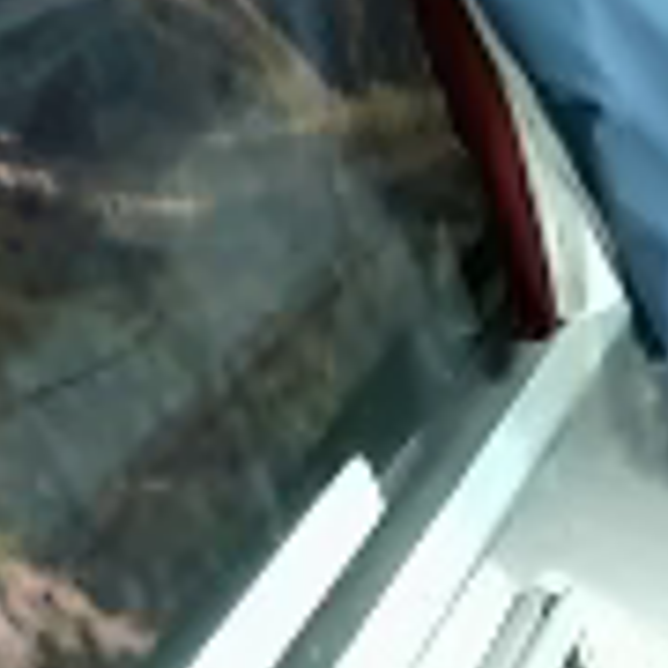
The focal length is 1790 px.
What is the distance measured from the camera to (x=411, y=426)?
2.795 ft

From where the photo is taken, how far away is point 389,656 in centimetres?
77.5

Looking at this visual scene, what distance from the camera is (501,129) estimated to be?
0.898m

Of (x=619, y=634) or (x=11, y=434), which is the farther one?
(x=619, y=634)

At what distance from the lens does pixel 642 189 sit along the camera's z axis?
34.99 inches

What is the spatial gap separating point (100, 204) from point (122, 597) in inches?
5.78

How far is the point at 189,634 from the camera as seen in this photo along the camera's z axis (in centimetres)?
67.9

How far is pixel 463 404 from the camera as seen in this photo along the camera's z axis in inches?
35.38

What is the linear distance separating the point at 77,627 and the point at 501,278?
1.286 ft

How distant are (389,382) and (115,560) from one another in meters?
0.228

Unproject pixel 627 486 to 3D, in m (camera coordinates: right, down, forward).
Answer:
(0.169, 0.089, 1.050)

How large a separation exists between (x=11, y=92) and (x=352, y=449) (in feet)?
0.820

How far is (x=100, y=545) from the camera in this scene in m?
0.640

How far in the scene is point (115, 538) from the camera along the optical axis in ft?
2.127

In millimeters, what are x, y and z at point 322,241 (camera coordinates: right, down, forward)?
(-5, -41, 804)

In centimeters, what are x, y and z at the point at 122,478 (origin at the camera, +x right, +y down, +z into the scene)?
(-7.8, 5.3, 65.6)

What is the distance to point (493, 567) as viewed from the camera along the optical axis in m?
0.886

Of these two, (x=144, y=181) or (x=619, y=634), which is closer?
(x=144, y=181)

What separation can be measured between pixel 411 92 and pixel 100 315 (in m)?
0.286

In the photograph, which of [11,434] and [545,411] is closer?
[11,434]

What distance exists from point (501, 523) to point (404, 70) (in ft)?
0.743
